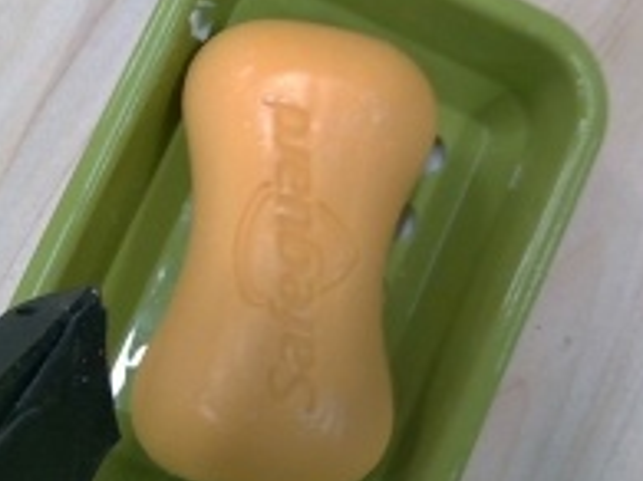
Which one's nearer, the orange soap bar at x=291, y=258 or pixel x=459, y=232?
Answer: The orange soap bar at x=291, y=258
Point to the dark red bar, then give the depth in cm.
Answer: Dark red bar not found
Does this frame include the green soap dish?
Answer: Yes
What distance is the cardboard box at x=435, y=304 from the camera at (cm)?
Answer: Not in this picture
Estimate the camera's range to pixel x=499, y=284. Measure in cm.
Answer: 14.8 cm
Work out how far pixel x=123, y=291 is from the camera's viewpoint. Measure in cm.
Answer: 15.6 cm
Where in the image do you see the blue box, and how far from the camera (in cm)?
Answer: No blue box visible
